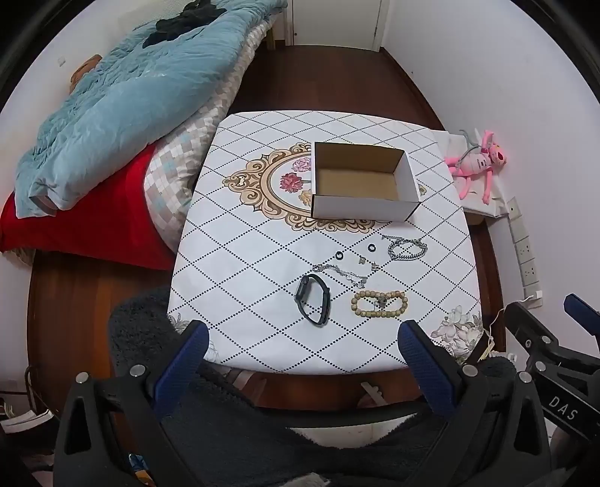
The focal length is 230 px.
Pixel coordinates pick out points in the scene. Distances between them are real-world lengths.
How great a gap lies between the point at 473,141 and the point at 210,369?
121.9 centimetres

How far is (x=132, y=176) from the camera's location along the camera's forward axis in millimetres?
366

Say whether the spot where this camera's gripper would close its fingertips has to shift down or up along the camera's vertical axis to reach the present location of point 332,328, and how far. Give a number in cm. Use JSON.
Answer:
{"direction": "down", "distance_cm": 7.7}

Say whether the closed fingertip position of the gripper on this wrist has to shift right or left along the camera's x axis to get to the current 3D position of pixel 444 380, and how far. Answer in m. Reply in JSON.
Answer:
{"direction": "right", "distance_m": 0.051}

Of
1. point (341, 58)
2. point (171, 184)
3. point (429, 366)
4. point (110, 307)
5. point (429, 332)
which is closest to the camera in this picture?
point (429, 366)

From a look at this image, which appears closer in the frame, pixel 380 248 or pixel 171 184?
pixel 380 248

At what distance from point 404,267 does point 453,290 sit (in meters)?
0.112

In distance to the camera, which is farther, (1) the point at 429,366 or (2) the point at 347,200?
(2) the point at 347,200

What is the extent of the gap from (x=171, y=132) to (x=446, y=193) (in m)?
0.656

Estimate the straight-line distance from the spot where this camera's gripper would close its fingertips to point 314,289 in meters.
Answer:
0.226

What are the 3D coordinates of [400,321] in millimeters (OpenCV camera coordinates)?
(159, 108, 337)

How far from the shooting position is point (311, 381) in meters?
0.691

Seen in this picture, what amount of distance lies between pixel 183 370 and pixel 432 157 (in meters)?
0.597

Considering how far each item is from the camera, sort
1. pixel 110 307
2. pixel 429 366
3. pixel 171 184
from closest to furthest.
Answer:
pixel 429 366 → pixel 171 184 → pixel 110 307

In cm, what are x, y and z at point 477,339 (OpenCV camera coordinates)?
(33.4, 16.1, 32.1)

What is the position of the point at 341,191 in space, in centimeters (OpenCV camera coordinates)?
(7.3, -11.6, 41.1)

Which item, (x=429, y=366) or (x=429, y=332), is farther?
(x=429, y=332)

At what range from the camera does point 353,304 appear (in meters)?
0.342

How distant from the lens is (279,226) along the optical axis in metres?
0.389

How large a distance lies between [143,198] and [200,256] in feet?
0.655

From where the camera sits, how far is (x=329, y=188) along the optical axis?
41.3cm

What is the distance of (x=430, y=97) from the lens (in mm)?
1058

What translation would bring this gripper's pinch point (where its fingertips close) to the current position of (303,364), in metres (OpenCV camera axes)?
(0.003, 0.128, 0.185)

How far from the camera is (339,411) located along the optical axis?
1.096ft

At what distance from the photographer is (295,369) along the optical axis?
31.4 cm

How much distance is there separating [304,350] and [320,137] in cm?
42.8

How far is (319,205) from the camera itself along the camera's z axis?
0.356m
